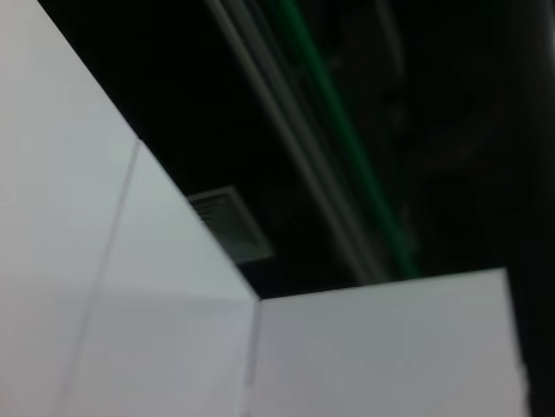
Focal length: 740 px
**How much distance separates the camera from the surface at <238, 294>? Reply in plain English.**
3.7 ft, roughly.

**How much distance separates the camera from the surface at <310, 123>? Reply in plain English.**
10.0 ft, roughly.

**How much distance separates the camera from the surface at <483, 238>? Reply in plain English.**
12.5 ft, roughly.

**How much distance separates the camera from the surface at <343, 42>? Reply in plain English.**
9.6 ft, roughly.

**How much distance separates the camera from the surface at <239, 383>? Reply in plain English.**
3.4 ft, roughly.

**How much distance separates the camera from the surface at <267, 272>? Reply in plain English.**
12.8 ft, roughly.

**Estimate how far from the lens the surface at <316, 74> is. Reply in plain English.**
Roughly 9.5 ft from the viewpoint.

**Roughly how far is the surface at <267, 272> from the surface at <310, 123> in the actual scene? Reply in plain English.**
Around 3.7 ft.

